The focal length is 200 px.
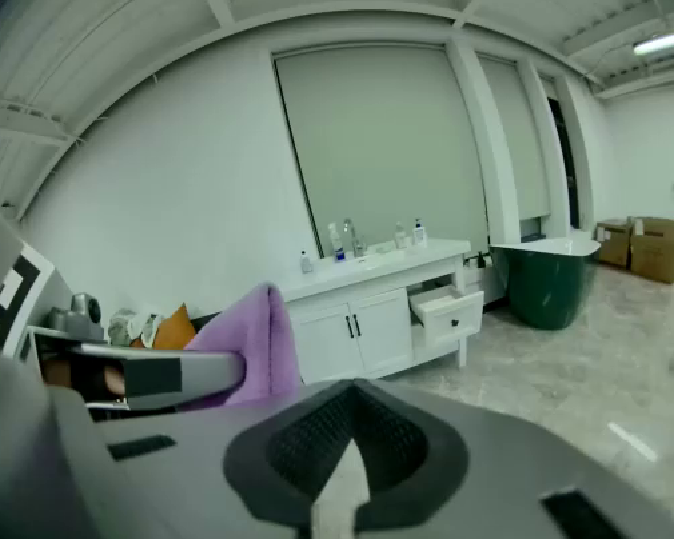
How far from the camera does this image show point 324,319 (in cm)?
93.7

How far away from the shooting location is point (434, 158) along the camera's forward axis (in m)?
1.434

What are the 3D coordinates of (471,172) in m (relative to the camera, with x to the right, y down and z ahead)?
(1.185, -0.883, 1.478)

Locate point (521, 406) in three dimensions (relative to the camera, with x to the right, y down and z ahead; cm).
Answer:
(88.3, 66.9, 62.3)

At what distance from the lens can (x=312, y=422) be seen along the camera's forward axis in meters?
0.069

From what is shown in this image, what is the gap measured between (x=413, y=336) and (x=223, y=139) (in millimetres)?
1716

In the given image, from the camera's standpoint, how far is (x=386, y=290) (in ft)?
3.044

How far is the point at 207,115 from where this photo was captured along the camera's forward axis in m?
1.103

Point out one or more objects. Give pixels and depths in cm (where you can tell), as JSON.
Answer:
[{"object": "drawer", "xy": [450, 311], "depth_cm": 73.6}, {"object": "white sink cabinet", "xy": [361, 314], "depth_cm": 94.3}, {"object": "dark green tub", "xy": [547, 284]}]

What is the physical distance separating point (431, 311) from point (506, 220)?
1412mm

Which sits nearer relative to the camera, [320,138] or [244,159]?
[244,159]

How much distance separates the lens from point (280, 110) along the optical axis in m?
1.141

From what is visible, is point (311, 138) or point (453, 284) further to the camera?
point (311, 138)

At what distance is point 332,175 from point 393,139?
563 mm

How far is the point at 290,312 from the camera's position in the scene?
0.920 m

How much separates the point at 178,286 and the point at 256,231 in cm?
75.9

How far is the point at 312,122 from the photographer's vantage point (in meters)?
1.324
